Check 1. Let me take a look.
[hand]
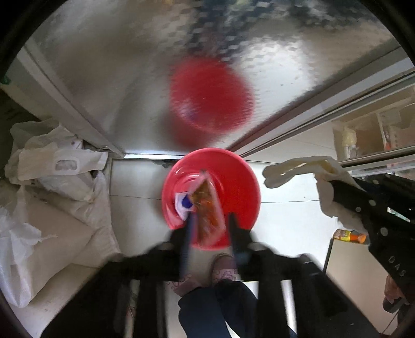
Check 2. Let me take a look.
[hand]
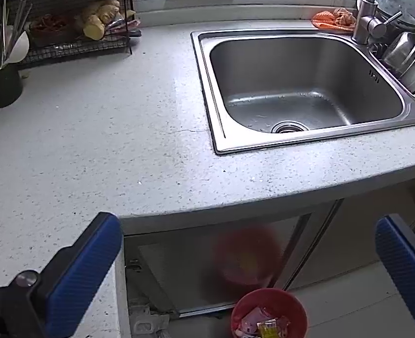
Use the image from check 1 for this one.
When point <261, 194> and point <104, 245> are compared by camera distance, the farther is point <261, 194>.
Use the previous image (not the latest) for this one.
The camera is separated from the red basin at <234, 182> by 391 mm.
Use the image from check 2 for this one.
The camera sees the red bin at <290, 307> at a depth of 807 mm.
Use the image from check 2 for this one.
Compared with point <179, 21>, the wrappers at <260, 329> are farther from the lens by 124 mm.
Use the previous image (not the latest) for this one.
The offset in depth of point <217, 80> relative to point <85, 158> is -123 mm.
